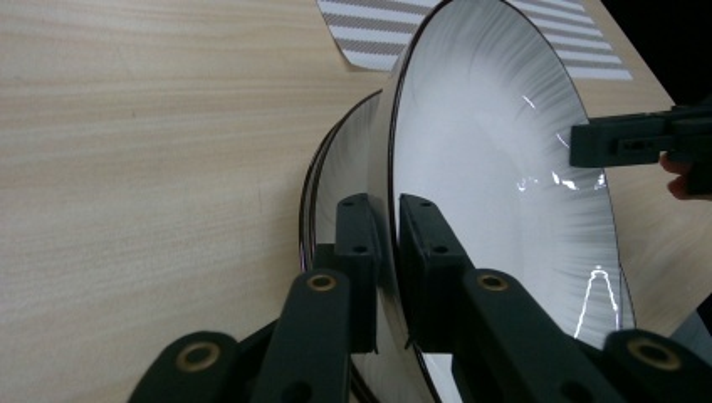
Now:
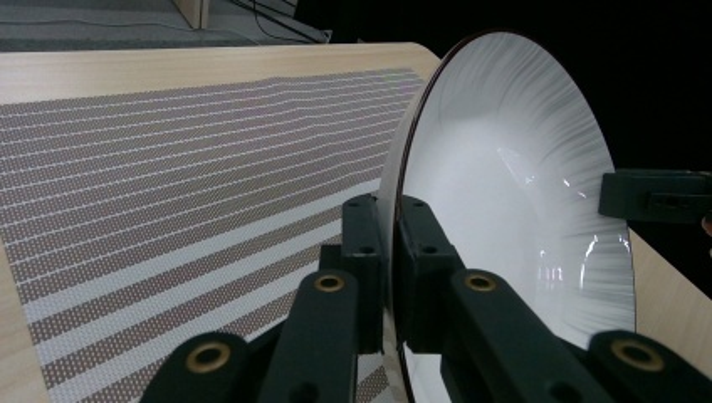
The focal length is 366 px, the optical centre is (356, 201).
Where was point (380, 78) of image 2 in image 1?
out of view
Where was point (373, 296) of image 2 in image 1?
on the gripper
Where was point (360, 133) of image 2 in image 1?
out of view
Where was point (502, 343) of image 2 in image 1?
on the gripper
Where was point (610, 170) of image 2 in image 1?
moved
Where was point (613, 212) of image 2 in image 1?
moved
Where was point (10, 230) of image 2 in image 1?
out of view
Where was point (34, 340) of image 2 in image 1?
out of view
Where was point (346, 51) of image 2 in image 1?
out of view
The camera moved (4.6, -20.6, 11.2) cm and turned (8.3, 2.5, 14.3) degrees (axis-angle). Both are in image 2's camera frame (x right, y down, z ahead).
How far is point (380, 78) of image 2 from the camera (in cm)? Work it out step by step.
In image 1: out of view, so can't triangulate
Estimated depth ≈ 46.0 cm
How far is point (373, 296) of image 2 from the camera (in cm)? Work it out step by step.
In image 1: it moves with the camera, so can't triangulate
Estimated depth ≈ 7.8 cm
